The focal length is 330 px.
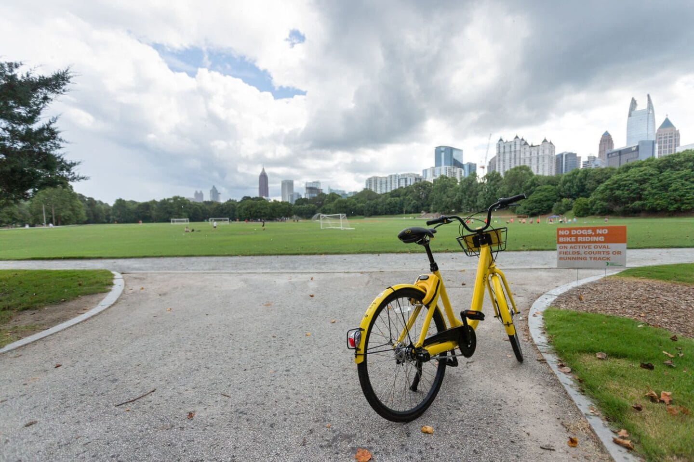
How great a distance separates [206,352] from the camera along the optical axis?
3951 mm

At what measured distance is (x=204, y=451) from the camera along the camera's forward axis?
2215 mm

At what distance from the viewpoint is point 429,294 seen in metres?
2.51

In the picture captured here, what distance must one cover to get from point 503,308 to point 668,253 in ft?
40.4

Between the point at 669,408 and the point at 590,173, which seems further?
the point at 590,173

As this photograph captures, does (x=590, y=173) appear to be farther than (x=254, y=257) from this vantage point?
Yes

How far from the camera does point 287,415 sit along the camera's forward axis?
2607 millimetres

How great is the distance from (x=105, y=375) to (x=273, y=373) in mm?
1748

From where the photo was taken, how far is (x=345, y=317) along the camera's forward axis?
203 inches

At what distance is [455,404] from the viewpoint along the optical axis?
2713 millimetres

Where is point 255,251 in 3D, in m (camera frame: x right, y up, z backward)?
(-4.00, -0.91, -14.27)

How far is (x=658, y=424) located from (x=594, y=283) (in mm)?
5184

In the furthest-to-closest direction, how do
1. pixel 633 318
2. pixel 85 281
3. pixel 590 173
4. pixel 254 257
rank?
pixel 590 173, pixel 254 257, pixel 85 281, pixel 633 318

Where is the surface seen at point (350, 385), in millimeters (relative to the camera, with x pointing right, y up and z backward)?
(34, -1451, -3078)

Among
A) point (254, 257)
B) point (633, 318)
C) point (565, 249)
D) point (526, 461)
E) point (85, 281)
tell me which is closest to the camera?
point (526, 461)

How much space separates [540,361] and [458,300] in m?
2.38

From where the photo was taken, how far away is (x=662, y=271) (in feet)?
24.1

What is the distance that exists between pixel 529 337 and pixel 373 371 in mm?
2483

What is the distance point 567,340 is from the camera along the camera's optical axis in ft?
12.1

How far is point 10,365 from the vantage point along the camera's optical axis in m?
3.67

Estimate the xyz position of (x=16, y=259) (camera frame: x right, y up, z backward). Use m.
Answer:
(-13.96, -1.21, -13.82)

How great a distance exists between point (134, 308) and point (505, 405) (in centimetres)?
610

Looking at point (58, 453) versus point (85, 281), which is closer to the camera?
point (58, 453)
